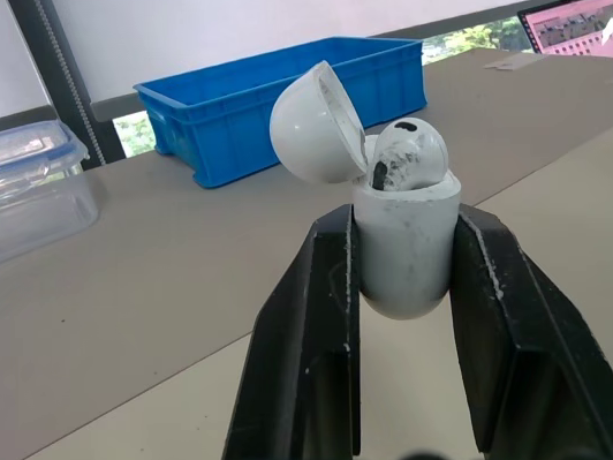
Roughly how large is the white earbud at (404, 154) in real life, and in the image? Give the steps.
Real span ≈ 1.3 cm
Opposite edges: (373, 154), (447, 154)
Apparent span = 447 - 373 = 74 px
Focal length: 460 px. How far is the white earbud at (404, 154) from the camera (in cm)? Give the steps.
Distance from the camera = focal length · real span / apparent span = 460 · 1.3 / 74 = 8.1 cm
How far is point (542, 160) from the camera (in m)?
0.384
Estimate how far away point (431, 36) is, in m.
0.940
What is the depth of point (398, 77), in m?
0.554
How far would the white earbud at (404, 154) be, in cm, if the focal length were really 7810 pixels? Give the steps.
Distance from the camera = focal length · real span / apparent span = 7810 · 1.3 / 74 = 137.2 cm
